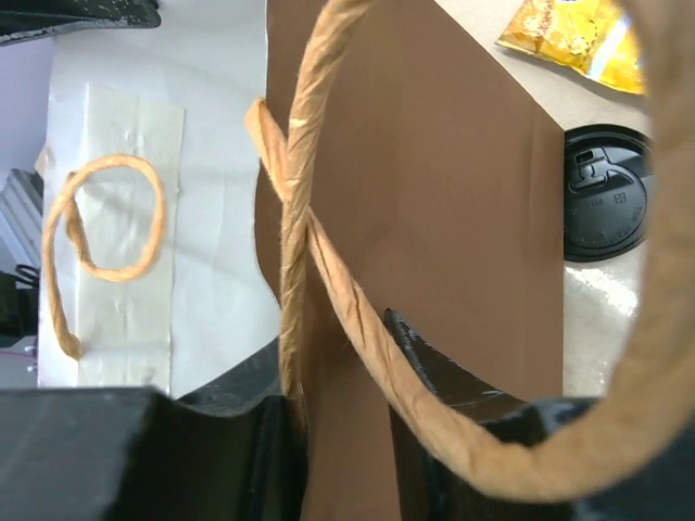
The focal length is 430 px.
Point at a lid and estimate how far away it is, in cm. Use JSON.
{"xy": [609, 181], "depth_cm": 29.2}
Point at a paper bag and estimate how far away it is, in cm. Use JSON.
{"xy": [438, 198], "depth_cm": 17.1}
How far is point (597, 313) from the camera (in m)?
0.30
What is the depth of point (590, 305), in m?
0.31
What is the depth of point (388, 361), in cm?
8.5
